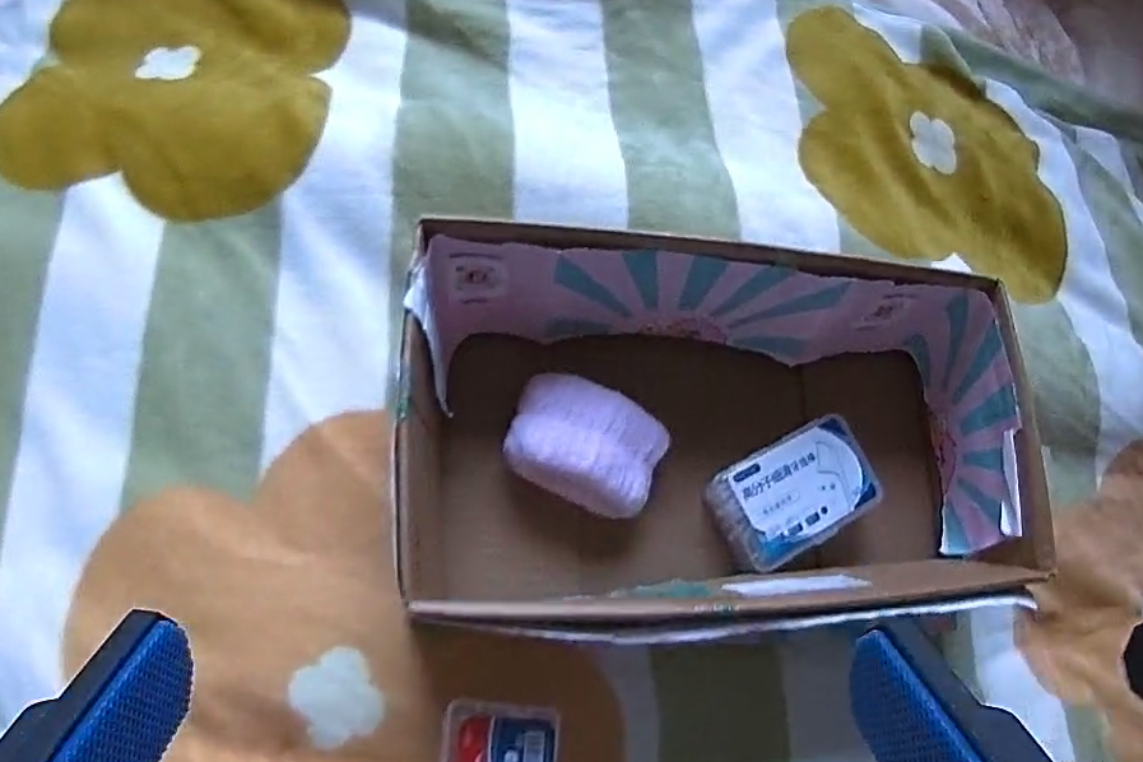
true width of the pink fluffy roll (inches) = 3
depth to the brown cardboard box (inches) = 17
